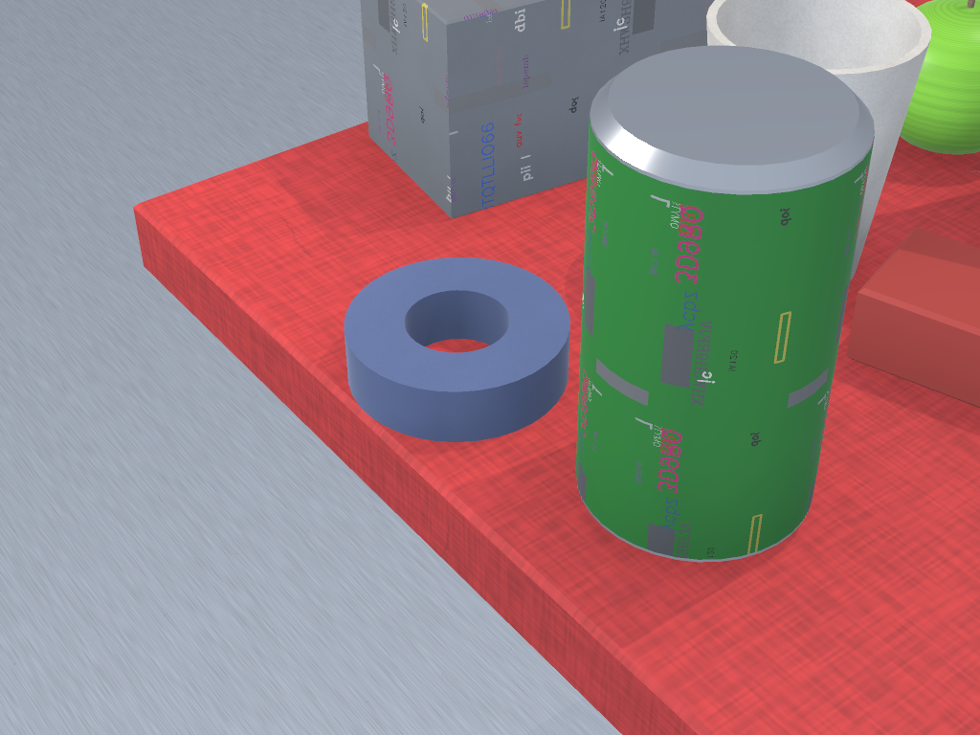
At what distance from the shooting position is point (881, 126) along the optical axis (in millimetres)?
455

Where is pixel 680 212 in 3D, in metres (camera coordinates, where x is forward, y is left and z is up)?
(0.335, -0.042, 0.034)

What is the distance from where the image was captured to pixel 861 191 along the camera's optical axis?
34.9 centimetres

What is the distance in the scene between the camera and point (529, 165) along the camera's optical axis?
541 millimetres

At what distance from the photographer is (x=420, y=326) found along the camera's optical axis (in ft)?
1.55

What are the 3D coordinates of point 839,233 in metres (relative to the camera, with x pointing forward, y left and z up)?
(0.346, -0.080, 0.031)

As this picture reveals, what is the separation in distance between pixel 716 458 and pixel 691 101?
8.8 centimetres

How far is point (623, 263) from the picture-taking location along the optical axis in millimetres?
354

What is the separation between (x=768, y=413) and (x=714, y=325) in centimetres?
3.2

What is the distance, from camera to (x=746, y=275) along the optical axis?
34.1 centimetres

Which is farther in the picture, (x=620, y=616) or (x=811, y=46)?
(x=811, y=46)

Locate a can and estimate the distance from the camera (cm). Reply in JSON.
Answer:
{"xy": [714, 295], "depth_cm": 34.5}

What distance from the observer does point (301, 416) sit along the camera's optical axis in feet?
1.62

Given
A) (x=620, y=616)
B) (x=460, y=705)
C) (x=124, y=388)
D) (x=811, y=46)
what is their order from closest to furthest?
(x=620, y=616), (x=811, y=46), (x=460, y=705), (x=124, y=388)

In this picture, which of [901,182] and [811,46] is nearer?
[811,46]

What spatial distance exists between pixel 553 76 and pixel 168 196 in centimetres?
14.7

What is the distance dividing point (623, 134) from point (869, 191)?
0.528 ft

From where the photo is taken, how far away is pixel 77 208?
2106 millimetres
